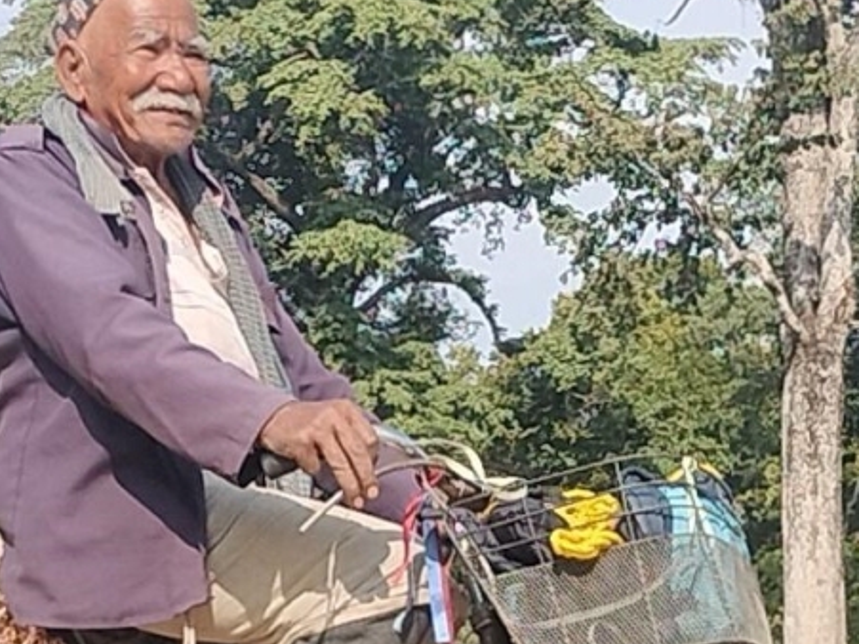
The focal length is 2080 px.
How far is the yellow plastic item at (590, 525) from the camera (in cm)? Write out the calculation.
Edge pixels: (582, 487), (582, 563)
Real size ≈ 11.1 cm
Apparent size = 563 - 487 = 76 px
Distance from the camera = focal length * real size / apparent size = 2080 * 11.1 / 76 = 303.8 cm
